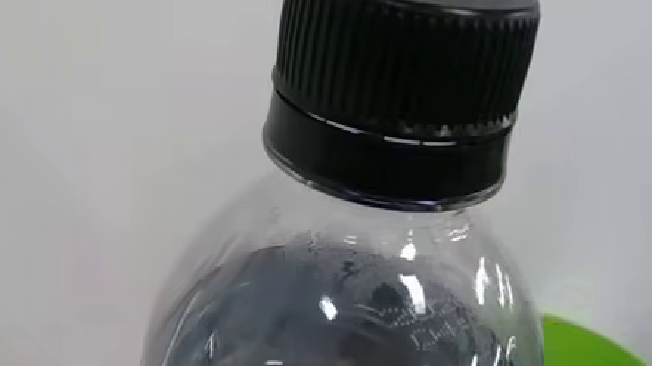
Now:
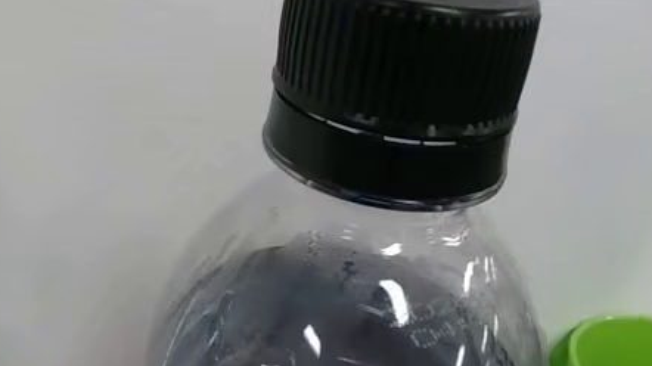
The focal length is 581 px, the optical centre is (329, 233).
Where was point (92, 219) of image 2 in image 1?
[238, 154]
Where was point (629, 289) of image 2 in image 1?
[542, 295]
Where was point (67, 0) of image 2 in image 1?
[259, 30]
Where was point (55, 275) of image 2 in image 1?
[211, 184]
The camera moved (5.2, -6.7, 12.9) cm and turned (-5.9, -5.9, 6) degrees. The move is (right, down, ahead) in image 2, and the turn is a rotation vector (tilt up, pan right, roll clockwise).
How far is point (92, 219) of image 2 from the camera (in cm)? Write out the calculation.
Match in image 1: (238, 154)
Lens distortion: small
Without the rotation = (238, 154) rotated by (5.9, 5.9, -6) degrees = (286, 100)
Shift in x = 286 - 92 = 194 px
Pixels from centre = 286 - 329 = -43 px
Depth = (focal length * move right - pixels from centre * move ahead) / shift = (581 * 5.2 - (-43) * 12.9) / 194 = (3021.2 - (-554.7)) / 194 = 3575.9 / 194 = 18.4 cm
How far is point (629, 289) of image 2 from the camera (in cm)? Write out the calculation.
Match in image 1: (542, 295)
Lens distortion: small
Without the rotation = (542, 295) rotated by (5.9, 5.9, -6) degrees = (614, 210)
Shift in y = 210 - 289 = -79 px
Pixels from centre = 210 - 233 = -23 px
Depth = (focal length * move down - pixels from centre * move ahead) / shift = (581 * (-6.7) - (-23) * 12.9) / (-79) = (-3892.7 - (-296.7)) / (-79) = -3596 / (-79) = 45.5 cm
